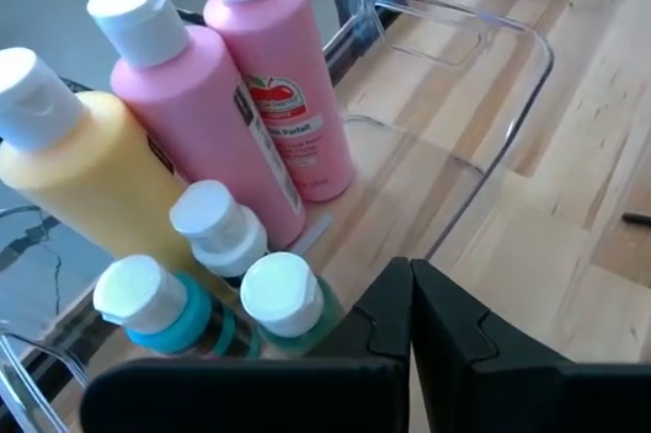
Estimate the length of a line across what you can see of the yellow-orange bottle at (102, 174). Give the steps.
Real span ≈ 4.8 cm
Opposite edges: (69, 225), (137, 123)
Span in pixels = √((137 − 69)² + (225 − 123)²) = 123 px
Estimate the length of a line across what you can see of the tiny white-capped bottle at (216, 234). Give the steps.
Real span ≈ 3.3 cm
Opposite edges: (195, 258), (242, 206)
Span in pixels = √((242 − 195)² + (258 − 206)²) = 70 px
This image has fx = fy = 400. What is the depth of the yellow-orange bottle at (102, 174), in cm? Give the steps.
Depth = focal length × real span / span in pixels = 400 × 4.8 / 123 = 15.6 cm
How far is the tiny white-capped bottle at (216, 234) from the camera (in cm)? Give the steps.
Depth = focal length × real span / span in pixels = 400 × 3.3 / 70 = 18.9 cm
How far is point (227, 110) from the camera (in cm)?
18.0
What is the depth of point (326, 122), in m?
0.239
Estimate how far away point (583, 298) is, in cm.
23.1
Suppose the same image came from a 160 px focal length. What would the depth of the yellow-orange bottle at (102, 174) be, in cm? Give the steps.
Depth = focal length × real span / span in pixels = 160 × 4.8 / 123 = 6.2 cm
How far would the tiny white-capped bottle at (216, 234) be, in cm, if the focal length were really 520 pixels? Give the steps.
Depth = focal length × real span / span in pixels = 520 × 3.3 / 70 = 24.5 cm
